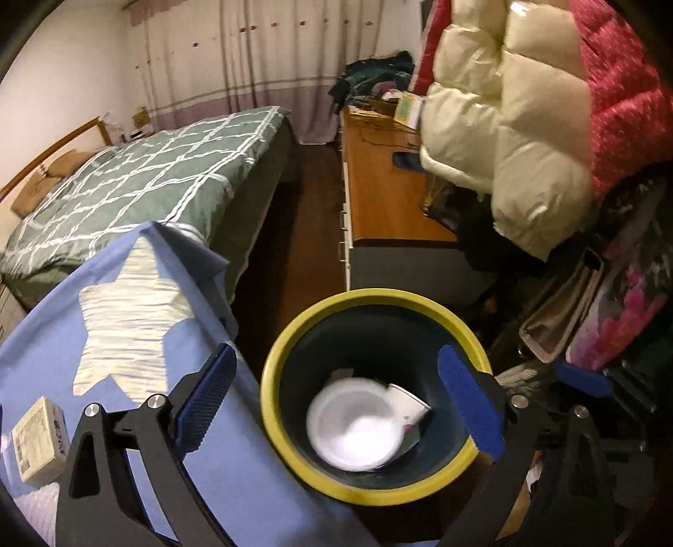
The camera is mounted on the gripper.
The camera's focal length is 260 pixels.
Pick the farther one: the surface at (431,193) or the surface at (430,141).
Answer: the surface at (431,193)
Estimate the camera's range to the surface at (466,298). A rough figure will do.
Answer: about 69 centimetres
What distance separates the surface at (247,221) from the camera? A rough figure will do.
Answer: about 106 centimetres
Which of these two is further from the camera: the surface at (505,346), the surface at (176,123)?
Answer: the surface at (176,123)
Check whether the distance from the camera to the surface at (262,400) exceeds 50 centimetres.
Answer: no
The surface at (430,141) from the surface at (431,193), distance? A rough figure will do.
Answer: about 31 centimetres
